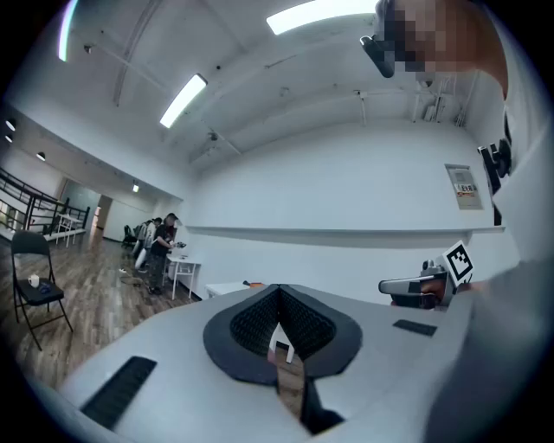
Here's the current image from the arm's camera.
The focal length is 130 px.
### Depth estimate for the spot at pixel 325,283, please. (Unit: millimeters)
1272

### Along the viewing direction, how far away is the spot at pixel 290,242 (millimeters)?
1612

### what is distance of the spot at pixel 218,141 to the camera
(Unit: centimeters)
227.0

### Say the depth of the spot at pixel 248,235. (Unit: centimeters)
196.5

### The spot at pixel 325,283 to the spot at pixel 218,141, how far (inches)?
118.9

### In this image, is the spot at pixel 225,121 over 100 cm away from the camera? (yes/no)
yes

